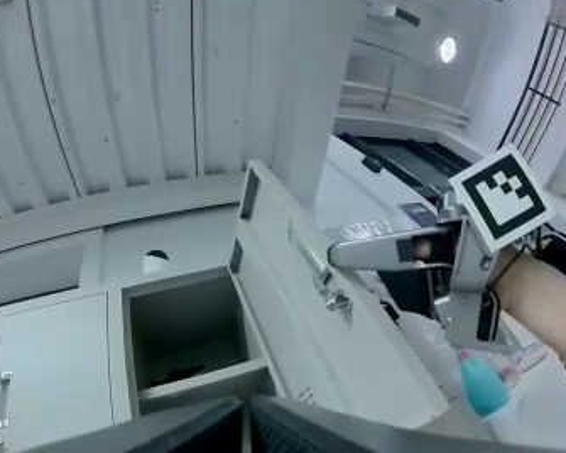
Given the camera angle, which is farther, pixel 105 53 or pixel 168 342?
pixel 105 53

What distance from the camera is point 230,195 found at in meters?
1.52

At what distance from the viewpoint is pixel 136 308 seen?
0.49 m

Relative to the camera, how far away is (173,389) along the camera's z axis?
365 millimetres

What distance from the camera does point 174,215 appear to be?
1.43 m

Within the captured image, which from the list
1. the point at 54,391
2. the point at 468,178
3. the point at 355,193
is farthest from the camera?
the point at 355,193

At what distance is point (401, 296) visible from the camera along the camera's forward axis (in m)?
0.27

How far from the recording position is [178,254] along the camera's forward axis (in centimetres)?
119.4

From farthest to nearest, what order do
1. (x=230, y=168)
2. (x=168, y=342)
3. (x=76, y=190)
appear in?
(x=230, y=168), (x=76, y=190), (x=168, y=342)

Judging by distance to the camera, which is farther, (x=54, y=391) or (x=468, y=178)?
(x=54, y=391)

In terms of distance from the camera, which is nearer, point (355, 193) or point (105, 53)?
point (105, 53)

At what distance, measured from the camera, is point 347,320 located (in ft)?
0.85

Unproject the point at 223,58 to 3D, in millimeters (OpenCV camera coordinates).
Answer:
(-281, -889, 1234)

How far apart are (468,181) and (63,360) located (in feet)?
2.00

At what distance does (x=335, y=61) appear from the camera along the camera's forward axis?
123.4cm

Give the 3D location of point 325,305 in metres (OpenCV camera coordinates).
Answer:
(0.049, 0.088, 0.279)

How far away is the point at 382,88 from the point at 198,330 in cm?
509.5

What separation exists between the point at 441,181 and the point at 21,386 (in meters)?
4.42

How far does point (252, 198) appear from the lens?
46.0cm

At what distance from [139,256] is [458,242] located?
4.207 ft

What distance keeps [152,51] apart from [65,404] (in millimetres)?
1423

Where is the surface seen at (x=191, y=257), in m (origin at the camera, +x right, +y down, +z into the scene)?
(-0.446, 0.146, 1.193)

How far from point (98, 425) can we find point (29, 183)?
1485 mm
